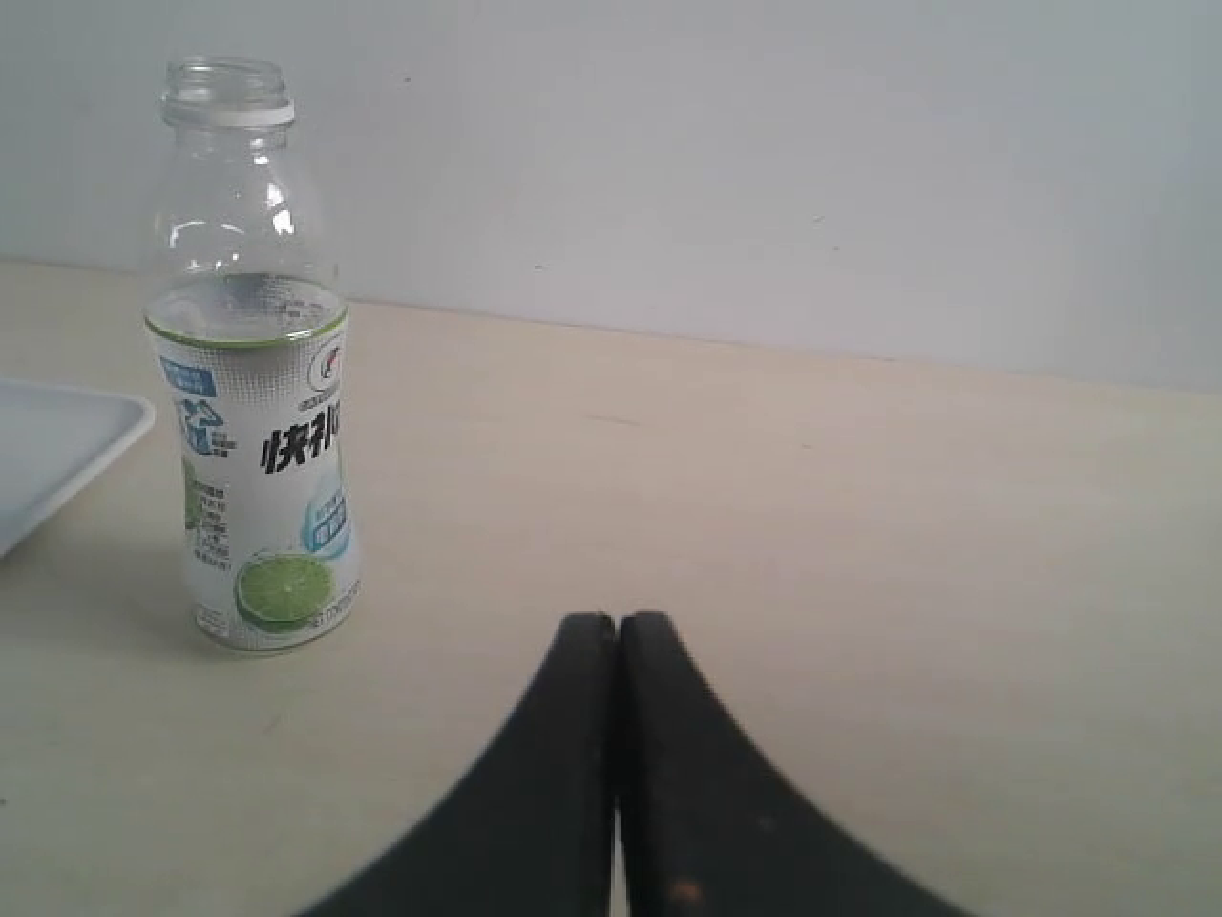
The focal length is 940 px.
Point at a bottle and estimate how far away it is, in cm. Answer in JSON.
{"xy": [251, 383], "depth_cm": 33.2}
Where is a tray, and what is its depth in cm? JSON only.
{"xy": [58, 449], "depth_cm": 50.6}
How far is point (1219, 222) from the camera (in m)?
0.63
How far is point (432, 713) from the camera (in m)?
0.37
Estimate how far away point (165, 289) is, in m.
0.32
